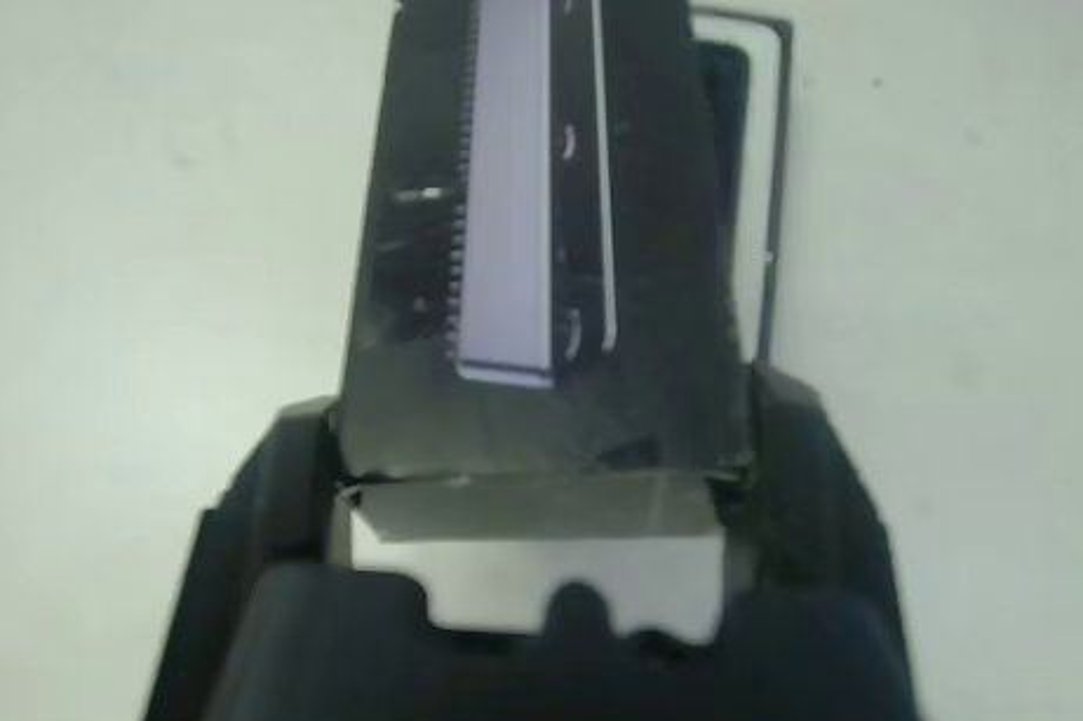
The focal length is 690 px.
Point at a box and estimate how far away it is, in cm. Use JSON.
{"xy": [546, 379], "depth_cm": 9.0}
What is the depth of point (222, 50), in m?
0.212
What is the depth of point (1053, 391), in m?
0.171
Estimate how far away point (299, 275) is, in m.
0.186
